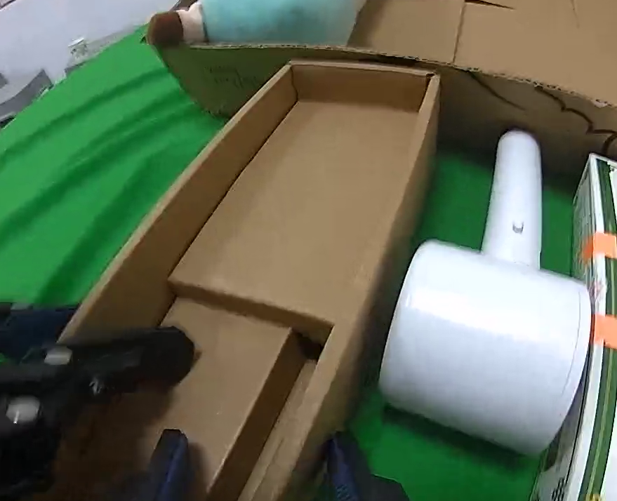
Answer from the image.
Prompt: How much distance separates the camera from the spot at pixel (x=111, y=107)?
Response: 35.7cm, roughly.

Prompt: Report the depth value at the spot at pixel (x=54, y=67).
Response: 217.0cm.

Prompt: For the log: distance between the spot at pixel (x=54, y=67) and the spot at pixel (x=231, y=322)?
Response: roughly 280.2cm

